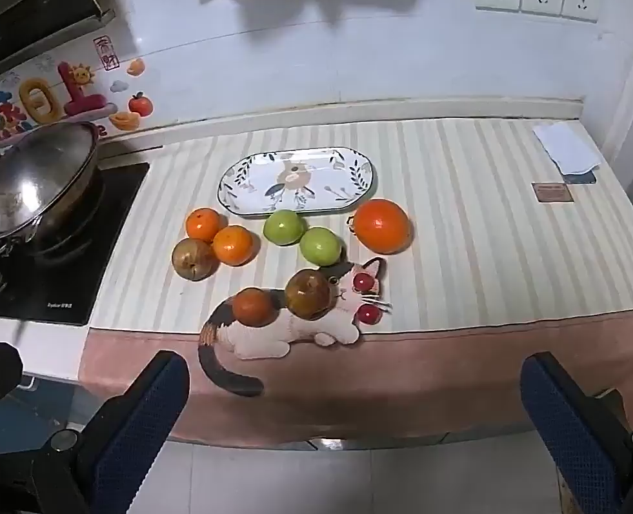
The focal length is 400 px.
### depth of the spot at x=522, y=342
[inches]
Around 18.6 inches.

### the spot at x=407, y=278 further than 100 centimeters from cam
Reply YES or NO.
NO.

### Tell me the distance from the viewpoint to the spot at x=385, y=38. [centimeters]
Around 64.9 centimeters.

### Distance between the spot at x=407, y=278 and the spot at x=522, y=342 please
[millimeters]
Around 190 millimeters.

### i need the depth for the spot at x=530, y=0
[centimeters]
Around 53.4 centimeters.

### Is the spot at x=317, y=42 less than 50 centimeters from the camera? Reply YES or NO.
NO.

